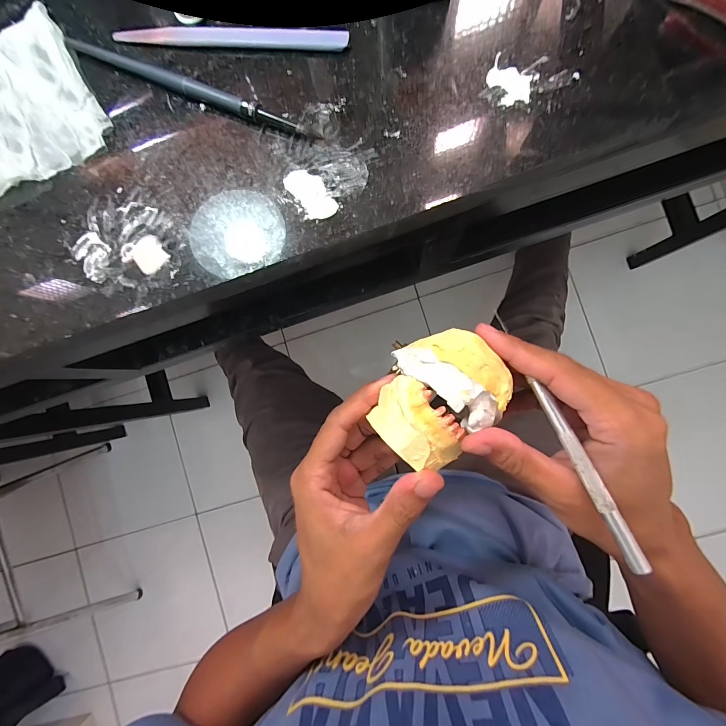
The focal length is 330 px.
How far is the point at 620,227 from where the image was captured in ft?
2.670

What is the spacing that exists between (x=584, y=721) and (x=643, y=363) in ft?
4.066

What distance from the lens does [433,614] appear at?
0.251 meters

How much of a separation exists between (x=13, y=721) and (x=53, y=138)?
4.872 feet

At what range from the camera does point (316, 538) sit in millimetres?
193

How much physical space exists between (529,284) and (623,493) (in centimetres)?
61.7

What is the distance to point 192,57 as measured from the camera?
0.629 ft

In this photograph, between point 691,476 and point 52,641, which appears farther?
point 691,476

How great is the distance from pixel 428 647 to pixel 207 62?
0.391 m

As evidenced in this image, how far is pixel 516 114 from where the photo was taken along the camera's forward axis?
0.173 m

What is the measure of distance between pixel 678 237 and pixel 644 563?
0.890m

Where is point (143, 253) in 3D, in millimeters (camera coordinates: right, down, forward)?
(-126, -63, 192)

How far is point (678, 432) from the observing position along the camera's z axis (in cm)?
107.5

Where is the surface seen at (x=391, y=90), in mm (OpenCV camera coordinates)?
(16, -148, 180)

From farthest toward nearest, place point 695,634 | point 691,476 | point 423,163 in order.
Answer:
1. point 691,476
2. point 695,634
3. point 423,163

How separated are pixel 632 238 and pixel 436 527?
1.103 m

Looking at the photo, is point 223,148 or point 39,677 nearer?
point 223,148

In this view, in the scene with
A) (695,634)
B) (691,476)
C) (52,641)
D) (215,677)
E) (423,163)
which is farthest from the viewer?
(691,476)

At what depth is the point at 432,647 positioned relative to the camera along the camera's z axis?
0.225 m

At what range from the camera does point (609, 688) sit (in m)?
0.189

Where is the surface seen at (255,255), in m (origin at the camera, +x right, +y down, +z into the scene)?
(-0.060, -0.060, 0.185)

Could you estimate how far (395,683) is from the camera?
0.656ft
